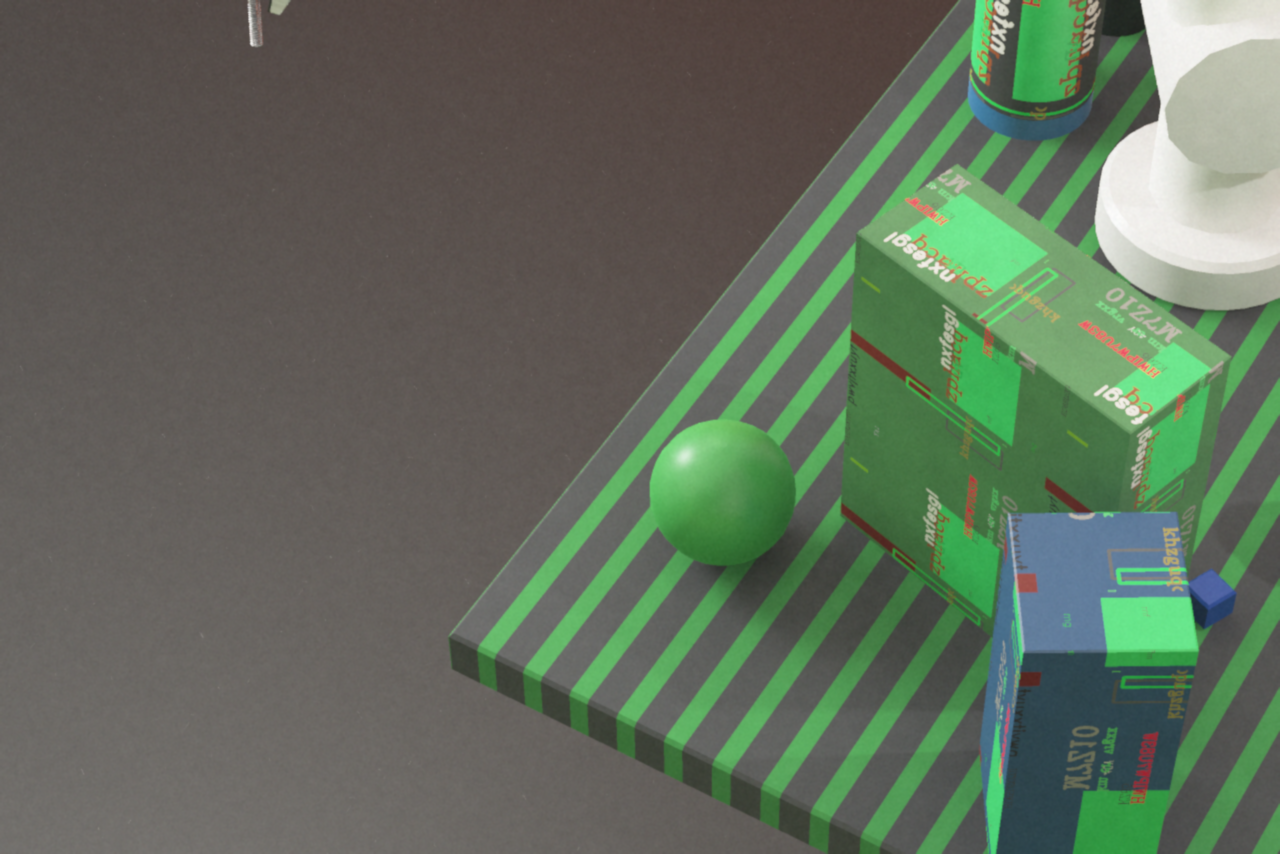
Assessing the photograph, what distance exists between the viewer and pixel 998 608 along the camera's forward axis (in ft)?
4.28

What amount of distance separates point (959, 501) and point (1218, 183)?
0.849ft

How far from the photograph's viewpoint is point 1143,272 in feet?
5.15

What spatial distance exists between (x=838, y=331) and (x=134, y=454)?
1.29 metres

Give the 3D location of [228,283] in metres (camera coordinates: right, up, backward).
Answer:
(-0.391, 0.136, -2.869)

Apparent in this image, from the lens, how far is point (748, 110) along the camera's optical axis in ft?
9.90

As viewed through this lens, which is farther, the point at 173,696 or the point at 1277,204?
the point at 173,696

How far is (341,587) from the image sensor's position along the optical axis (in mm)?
2626

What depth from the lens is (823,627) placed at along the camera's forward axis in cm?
144.0

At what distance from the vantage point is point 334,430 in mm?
2745

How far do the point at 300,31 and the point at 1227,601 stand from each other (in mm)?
1854

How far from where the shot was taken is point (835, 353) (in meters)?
1.56

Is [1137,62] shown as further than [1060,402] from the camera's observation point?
Yes

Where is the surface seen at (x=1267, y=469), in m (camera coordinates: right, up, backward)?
(0.312, -0.021, -1.501)

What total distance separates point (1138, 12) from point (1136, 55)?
24 mm

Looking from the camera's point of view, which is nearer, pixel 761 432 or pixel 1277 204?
pixel 761 432

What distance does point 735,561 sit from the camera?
1.44m
